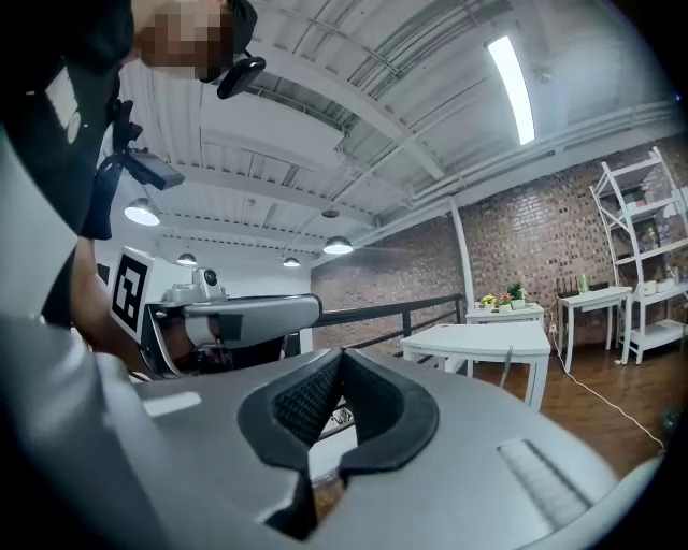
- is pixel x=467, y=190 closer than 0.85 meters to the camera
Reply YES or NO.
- NO
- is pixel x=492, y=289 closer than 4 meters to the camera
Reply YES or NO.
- YES
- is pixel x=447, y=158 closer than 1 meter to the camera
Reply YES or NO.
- NO
